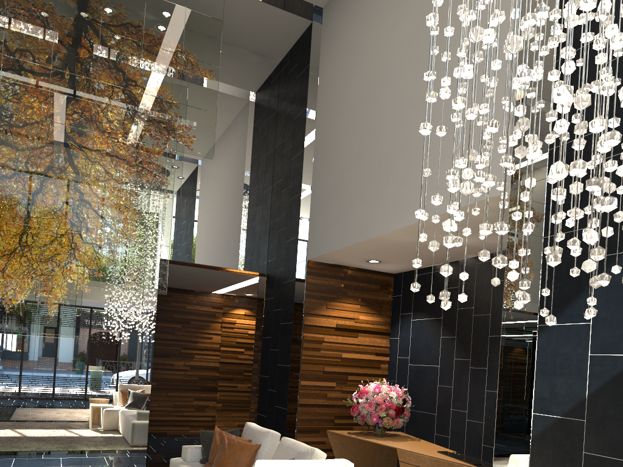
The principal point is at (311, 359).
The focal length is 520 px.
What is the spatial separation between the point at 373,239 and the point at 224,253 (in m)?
2.89

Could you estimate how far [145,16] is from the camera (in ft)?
19.7

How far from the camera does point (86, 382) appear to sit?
6.64m

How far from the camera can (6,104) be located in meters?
5.41

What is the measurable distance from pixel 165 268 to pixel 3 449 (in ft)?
9.52

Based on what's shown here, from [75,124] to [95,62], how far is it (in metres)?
0.75

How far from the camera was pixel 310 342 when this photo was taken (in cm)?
651

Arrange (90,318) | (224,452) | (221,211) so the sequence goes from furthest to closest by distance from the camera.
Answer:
(221,211)
(90,318)
(224,452)

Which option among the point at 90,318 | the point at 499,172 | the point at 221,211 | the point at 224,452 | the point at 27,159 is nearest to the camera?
the point at 499,172

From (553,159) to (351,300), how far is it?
4.48 meters

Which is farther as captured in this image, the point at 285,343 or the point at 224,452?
the point at 285,343

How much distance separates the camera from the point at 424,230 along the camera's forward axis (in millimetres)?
4751

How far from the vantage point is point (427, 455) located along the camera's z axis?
4.90 metres

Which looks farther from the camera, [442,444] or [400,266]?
[400,266]

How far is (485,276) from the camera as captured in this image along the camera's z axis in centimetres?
552

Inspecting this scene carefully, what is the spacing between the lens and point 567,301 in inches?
124

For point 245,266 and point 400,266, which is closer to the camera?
point 400,266

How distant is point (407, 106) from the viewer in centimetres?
475

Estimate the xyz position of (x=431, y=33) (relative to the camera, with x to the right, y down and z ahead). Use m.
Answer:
(0.41, -1.11, 1.79)

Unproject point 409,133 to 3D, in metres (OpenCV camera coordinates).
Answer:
(0.88, -2.02, 4.70)

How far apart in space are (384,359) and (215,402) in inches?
179

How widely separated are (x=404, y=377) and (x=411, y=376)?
14cm

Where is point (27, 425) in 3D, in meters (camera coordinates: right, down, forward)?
(-3.45, 0.81, 6.36)
